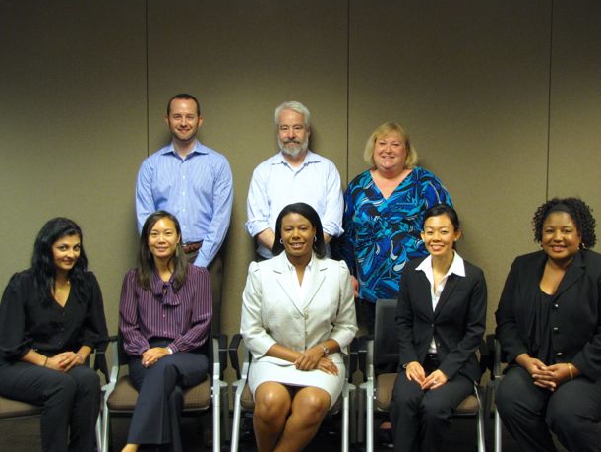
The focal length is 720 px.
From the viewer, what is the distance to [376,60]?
4.88 metres

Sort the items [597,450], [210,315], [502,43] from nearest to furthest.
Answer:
[597,450] < [210,315] < [502,43]

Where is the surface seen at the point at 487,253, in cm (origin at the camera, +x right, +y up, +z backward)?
(128, -19, -495)

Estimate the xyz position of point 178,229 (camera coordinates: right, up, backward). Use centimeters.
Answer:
(-66, -2, -389)

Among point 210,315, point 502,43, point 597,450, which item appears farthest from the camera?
point 502,43

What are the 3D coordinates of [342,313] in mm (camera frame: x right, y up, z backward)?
(219, -454, -3743)

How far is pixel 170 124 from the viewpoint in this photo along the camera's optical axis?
15.0 ft

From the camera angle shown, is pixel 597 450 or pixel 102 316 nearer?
pixel 597 450

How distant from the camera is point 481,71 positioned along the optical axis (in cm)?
485

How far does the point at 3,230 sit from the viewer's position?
4999 millimetres

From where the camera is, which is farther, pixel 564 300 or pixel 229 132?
pixel 229 132

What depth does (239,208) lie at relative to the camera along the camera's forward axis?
4973 millimetres

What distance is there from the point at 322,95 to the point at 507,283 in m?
1.91

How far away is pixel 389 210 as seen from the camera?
4270 millimetres

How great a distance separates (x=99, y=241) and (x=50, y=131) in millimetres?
822

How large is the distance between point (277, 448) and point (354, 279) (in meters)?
1.30

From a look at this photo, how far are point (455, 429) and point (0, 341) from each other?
2650 millimetres

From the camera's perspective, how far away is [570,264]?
352 centimetres

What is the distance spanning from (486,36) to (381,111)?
33.6 inches

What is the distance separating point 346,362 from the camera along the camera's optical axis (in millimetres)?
3827

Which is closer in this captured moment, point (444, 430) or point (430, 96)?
point (444, 430)

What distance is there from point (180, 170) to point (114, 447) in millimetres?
1697

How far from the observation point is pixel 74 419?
3523 millimetres
